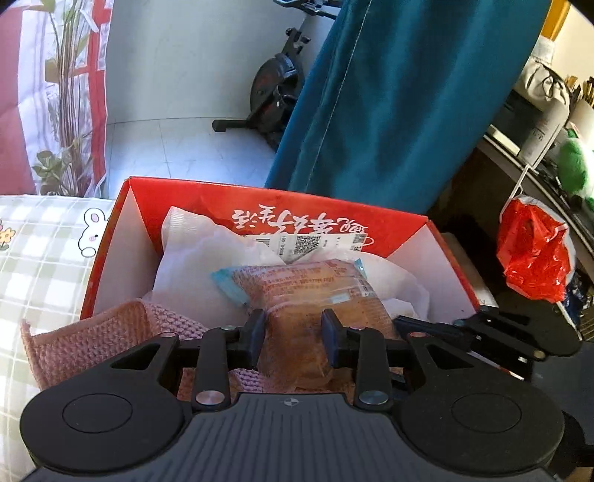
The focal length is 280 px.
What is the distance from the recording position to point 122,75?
1223 millimetres

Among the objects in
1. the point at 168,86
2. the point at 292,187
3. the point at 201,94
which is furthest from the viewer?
the point at 201,94

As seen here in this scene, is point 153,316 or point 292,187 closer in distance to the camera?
point 153,316

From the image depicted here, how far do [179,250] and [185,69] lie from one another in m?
1.764

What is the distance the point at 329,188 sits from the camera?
1.420 ft

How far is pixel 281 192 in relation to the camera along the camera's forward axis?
0.229 metres

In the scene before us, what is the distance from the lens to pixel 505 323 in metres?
0.140

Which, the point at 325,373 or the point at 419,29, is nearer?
the point at 325,373

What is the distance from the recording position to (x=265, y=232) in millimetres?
252

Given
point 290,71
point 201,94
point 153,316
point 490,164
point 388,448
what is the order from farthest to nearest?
point 201,94 > point 290,71 > point 490,164 > point 153,316 > point 388,448

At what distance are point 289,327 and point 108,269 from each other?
0.379 feet

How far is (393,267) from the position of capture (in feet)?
0.840

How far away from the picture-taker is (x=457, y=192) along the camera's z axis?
0.710 meters

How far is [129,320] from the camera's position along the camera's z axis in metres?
0.120

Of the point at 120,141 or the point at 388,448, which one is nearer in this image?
the point at 388,448

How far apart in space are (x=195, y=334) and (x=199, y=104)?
1906mm

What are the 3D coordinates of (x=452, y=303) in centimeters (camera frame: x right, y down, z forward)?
(15.8, 5.3, 23.7)

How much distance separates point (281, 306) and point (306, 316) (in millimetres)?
14

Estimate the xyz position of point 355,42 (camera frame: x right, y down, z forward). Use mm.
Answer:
(74, -245, 252)

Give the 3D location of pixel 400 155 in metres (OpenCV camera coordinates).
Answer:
(0.166, -0.144, 0.384)

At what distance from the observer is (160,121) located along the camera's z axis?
5.098 ft

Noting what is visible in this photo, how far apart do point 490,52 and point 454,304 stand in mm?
330

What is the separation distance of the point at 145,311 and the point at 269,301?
6.9 centimetres
